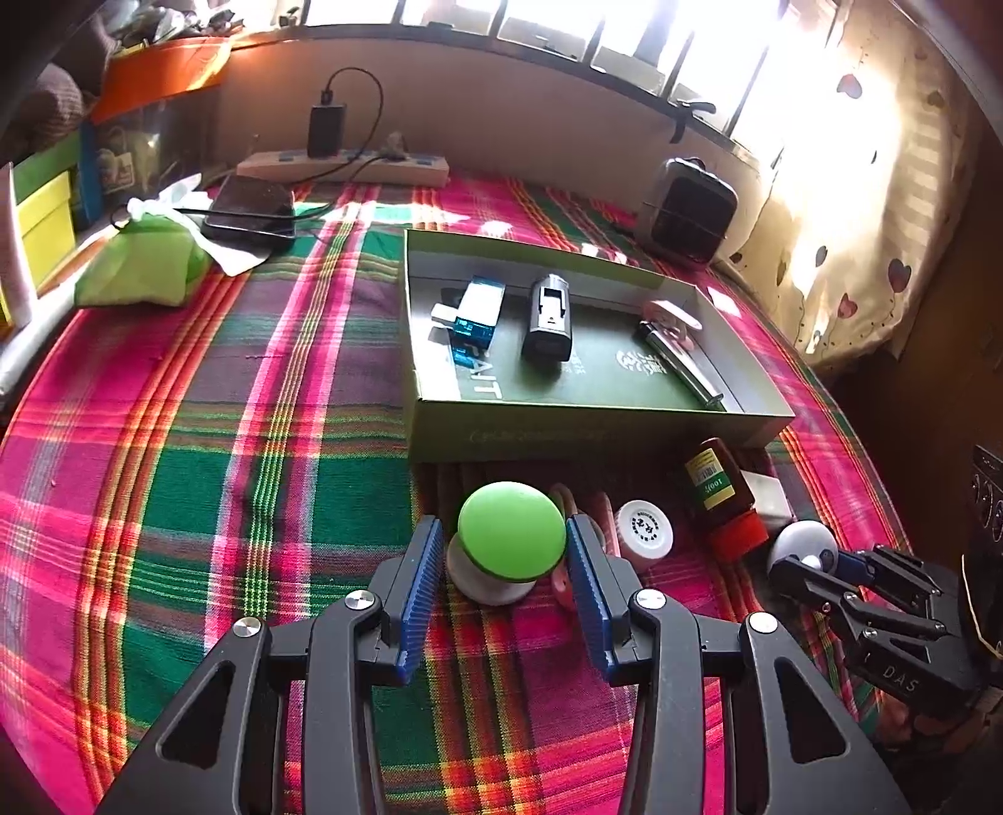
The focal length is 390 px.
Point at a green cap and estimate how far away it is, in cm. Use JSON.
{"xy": [509, 530], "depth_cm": 11.2}
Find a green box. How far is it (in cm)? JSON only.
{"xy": [454, 405], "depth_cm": 12.9}
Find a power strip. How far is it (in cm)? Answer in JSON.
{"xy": [283, 165], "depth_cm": 30.9}
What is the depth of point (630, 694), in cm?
11.2
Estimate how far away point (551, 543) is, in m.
0.112
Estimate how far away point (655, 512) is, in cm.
14.7
